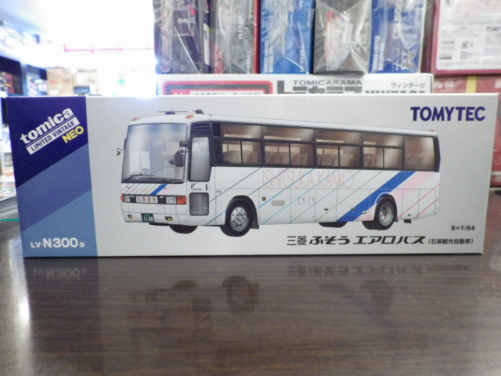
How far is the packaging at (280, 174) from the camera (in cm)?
18.7
